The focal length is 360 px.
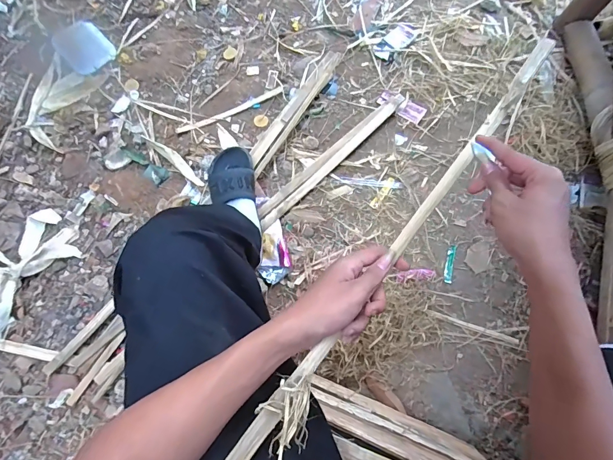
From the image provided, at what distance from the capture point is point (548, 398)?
0.299m

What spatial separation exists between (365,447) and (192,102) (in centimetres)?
89.0

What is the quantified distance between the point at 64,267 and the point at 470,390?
3.232 feet

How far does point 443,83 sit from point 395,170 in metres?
0.275

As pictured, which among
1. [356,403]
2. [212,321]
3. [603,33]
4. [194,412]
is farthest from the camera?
[603,33]

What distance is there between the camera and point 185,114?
0.964m

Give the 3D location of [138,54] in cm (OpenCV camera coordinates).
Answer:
(-46.2, -48.5, 99.8)

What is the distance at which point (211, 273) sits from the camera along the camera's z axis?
1.276ft

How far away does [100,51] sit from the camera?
99.9 centimetres

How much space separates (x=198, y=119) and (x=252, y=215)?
349 mm

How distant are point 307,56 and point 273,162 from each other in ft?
1.058

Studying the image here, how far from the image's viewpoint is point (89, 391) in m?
0.814

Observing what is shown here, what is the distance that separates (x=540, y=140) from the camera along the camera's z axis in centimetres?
86.7

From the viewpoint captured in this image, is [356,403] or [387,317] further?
[387,317]

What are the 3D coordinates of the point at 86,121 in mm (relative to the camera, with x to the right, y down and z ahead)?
(-585, -289, 963)

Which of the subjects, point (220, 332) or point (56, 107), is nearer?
point (220, 332)

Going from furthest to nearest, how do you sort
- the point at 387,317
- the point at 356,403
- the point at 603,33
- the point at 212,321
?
the point at 603,33 > the point at 387,317 > the point at 356,403 > the point at 212,321

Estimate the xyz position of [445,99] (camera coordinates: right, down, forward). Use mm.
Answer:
(364, -343, 947)

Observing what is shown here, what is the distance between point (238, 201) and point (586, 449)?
2.213ft

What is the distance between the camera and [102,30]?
3.320 feet

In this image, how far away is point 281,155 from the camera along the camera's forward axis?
925 mm

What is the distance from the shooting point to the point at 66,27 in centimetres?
102.4

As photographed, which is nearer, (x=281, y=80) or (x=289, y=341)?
(x=289, y=341)
